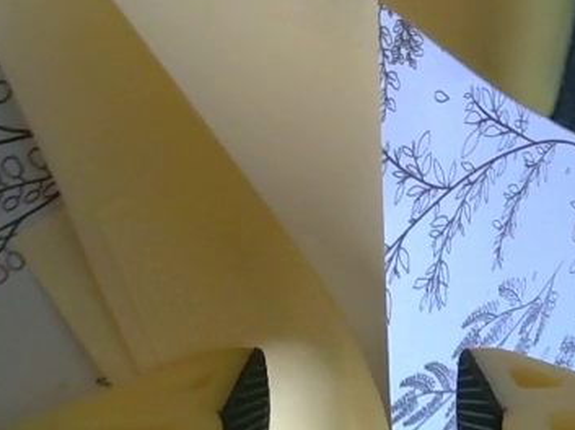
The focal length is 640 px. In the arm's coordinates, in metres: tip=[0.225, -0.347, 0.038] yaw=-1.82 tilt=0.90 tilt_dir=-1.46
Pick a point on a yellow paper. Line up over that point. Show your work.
Yellow paper: pixel (199, 272)
Spot straight below the gripper: (275, 338)
Offset right in the image ≈ -0.014 m
Offset up in the image ≈ 0.015 m
Image right, in the arm's axes = (cos(yaw), sin(yaw)) = (cos(-1.82), sin(-1.82)) = (-0.247, -0.969)
Image up, in the arm's axes = (-sin(yaw), cos(yaw)) = (0.969, -0.247)
Move = offset right × image right + offset up × image up = -0.014 × (-0.247, -0.969) + 0.015 × (0.969, -0.247) = (0.018, 0.010) m
New position = tip + move = (0.225, -0.347) + (0.018, 0.010) = (0.243, -0.337) m
Length of the move = √(0.018² + 0.010²) = 0.021 m
Lined up before moving (within 0.02 m)? 0.021 ≥ 0.02, so no
